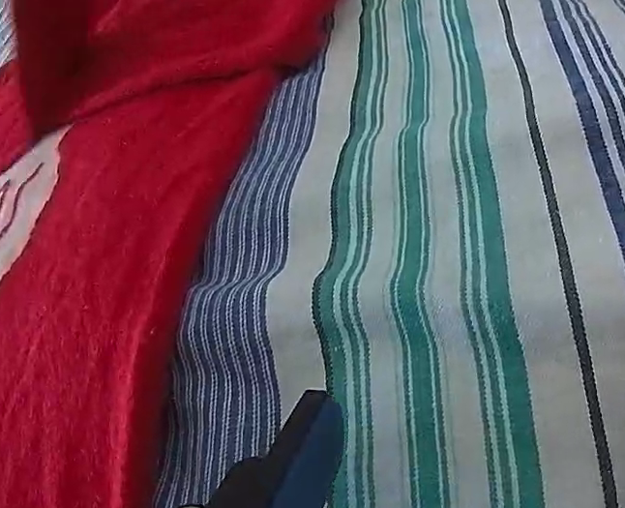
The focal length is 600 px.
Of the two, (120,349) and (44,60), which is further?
(44,60)

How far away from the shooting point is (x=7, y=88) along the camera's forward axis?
1.446 ft

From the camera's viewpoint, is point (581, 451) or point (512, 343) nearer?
point (581, 451)

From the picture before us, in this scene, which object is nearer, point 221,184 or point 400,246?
point 400,246

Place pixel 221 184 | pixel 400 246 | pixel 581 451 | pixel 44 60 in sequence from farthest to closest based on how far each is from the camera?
pixel 44 60 → pixel 221 184 → pixel 400 246 → pixel 581 451

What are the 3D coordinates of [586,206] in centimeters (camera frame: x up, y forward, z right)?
(1.2, 13.5, 6.7)

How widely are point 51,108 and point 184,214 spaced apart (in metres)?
0.201

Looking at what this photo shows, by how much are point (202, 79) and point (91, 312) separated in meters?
0.114

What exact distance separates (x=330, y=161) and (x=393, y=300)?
6.3 centimetres

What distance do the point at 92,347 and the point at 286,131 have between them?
4.01 inches

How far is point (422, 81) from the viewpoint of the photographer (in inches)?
7.71

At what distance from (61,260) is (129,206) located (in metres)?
0.038

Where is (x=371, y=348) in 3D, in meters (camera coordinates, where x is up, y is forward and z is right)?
(-0.023, 0.144, 0.014)

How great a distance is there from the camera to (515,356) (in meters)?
0.125

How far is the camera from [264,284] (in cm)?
17.3

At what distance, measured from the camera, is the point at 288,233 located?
0.596 ft

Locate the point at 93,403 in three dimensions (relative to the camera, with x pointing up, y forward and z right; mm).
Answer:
(-45, 173, -71)

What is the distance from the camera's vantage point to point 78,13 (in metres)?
0.344

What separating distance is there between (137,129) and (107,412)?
0.136 meters

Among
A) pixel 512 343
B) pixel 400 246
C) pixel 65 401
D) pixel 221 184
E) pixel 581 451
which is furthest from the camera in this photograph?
pixel 221 184

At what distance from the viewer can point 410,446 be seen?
12.6 cm

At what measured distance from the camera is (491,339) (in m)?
0.130

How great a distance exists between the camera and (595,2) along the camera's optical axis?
0.576 ft
